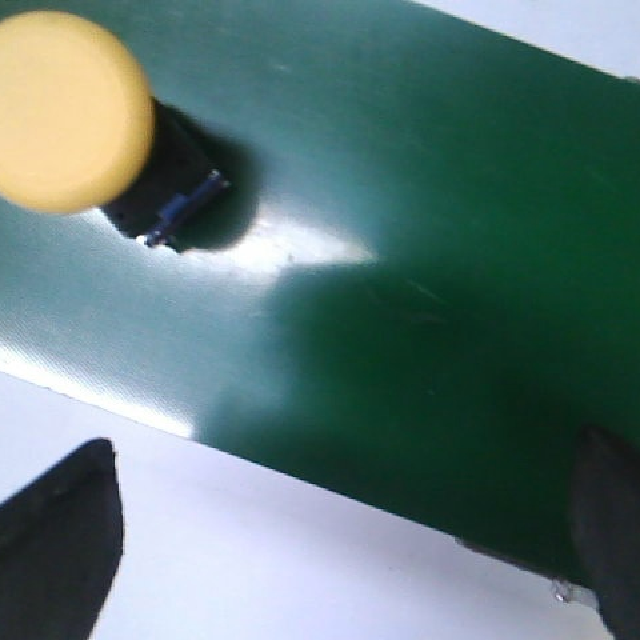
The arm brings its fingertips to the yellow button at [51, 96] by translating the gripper 6.2 centimeters left, 6.4 centimeters up and 4.6 centimeters forward.
